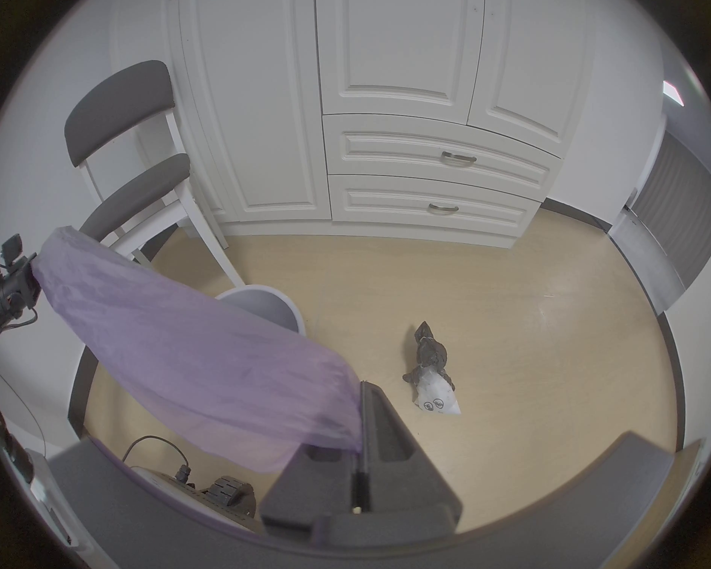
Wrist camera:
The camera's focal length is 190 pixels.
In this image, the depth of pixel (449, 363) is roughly 473mm.
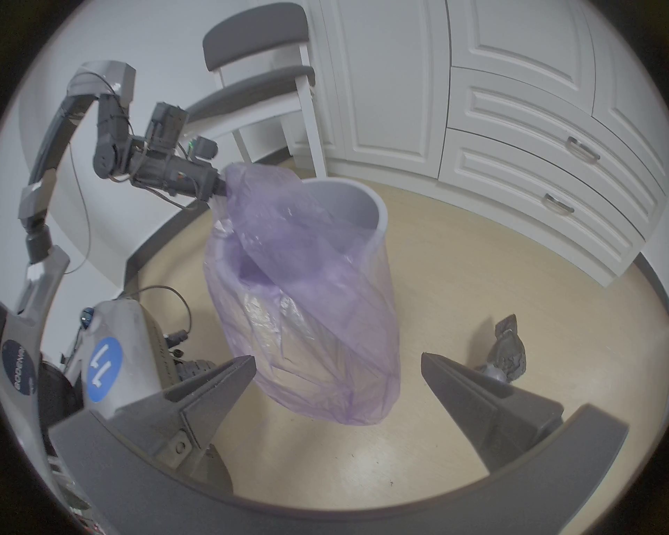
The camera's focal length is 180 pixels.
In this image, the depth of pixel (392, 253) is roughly 478mm.
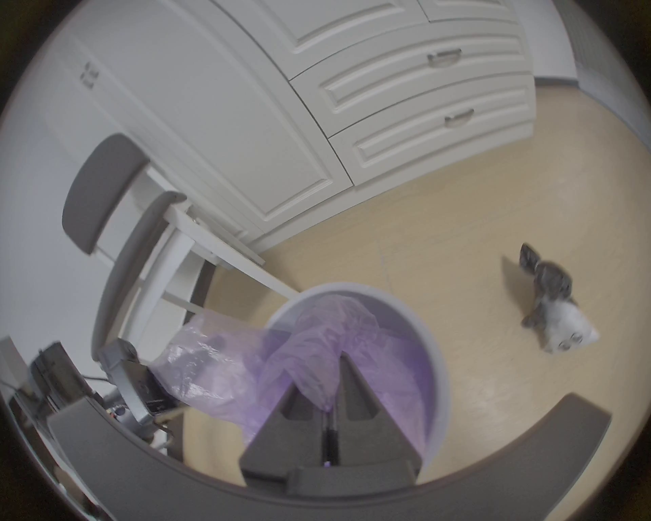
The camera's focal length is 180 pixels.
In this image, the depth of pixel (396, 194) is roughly 558mm.
